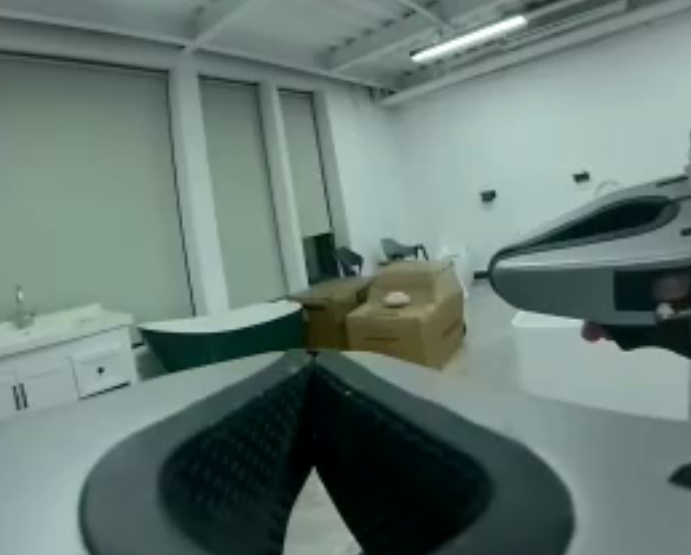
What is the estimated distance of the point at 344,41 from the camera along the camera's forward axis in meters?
3.774

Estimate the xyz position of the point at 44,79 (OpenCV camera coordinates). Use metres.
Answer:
(-2.117, -1.267, 2.141)

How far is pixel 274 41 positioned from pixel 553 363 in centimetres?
349.9

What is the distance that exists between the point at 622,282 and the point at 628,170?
16.348 feet

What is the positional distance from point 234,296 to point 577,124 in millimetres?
4107

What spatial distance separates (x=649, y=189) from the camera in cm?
18.9

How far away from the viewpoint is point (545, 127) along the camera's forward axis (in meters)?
4.332

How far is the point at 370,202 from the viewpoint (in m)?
4.886

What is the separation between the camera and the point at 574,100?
403.8 cm

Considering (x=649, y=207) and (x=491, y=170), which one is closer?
(x=649, y=207)

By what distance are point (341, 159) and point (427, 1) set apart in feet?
6.472

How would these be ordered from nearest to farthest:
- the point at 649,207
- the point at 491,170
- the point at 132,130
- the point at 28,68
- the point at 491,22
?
the point at 649,207 < the point at 28,68 < the point at 132,130 < the point at 491,22 < the point at 491,170

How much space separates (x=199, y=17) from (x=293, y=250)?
7.490 feet

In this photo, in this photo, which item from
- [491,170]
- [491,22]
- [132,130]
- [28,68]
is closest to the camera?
[28,68]

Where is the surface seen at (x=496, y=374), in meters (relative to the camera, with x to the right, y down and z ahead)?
(0.988, 0.659, 2.710)

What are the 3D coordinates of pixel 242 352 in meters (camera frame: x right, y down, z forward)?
(-0.646, 0.494, 2.610)

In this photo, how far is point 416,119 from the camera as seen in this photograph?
5203mm

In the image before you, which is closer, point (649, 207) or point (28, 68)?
point (649, 207)

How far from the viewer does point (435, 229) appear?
219.03 inches

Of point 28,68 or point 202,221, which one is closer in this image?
point 28,68

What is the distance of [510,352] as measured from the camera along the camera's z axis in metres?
2.978

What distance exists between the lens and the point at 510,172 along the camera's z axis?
475.2 cm

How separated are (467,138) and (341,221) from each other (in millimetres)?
2007
